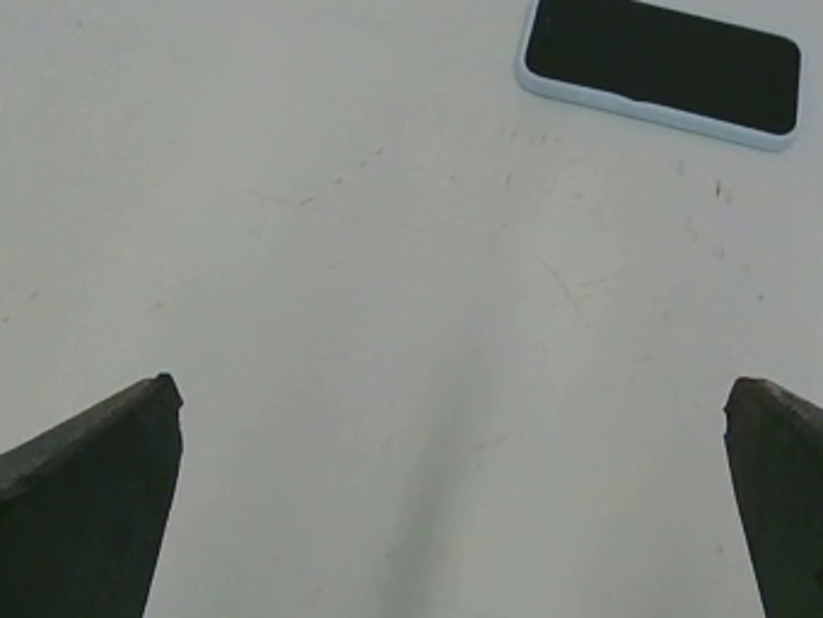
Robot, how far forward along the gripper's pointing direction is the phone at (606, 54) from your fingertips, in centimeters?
32.7
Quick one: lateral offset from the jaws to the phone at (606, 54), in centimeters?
7.8 right
